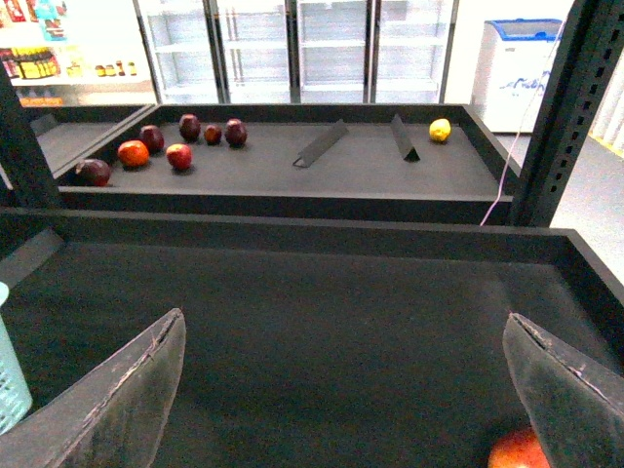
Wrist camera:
Q: If the camera had to face the basket at x=16, y=400 squarely, which way would it rotate, left or right?
A: left
Q: Were the red apple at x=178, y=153 exchanged with an item placed at the very middle of the picture, in which direction, right or left, would the item be carried?
A: left
Q: If the photo were cut along a vertical line running between the red apple and the yellow fruit at x=441, y=127, which piece would hold the yellow fruit at x=441, y=127, the left or right one?
A: right
Q: To back away from the basket at x=16, y=400, should the gripper move toward the left or right side of the image?
A: right
Q: Scanning the photo from right to left, which object comes up first: the orange fruit at x=133, y=153 or the yellow fruit at x=441, y=127?
A: the yellow fruit
